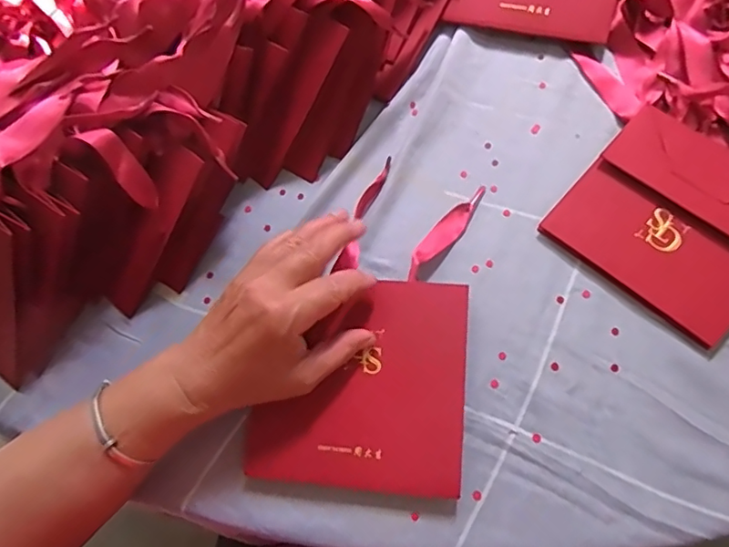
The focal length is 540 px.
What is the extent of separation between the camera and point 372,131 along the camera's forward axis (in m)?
0.44

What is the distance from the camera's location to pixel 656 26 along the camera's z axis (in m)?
0.46

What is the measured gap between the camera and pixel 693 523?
32.5cm

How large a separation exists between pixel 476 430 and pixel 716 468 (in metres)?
0.15

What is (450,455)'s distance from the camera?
13.42 inches

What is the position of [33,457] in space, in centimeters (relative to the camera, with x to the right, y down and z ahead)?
(-20.6, 11.4, 33.4)

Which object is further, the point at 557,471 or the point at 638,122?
the point at 638,122

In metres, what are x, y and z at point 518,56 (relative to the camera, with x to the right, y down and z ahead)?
(0.135, -0.190, 0.469)

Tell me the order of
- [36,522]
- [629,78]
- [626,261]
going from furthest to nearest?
[629,78] → [626,261] → [36,522]

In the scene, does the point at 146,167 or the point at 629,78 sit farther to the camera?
the point at 629,78

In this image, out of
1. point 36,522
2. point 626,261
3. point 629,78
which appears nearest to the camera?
point 36,522

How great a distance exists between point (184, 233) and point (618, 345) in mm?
320

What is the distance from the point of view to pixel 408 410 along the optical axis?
1.155ft

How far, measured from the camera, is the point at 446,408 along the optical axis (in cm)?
35.2

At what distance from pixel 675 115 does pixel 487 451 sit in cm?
30.3

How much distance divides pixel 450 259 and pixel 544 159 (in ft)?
0.38

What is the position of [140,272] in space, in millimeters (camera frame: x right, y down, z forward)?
(-168, -1, 403)

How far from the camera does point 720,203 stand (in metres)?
0.38

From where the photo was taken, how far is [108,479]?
1.068ft

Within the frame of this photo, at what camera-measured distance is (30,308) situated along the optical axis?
1.217ft

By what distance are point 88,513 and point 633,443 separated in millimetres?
348

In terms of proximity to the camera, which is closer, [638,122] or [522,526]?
[522,526]

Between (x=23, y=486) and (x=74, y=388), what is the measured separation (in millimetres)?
95
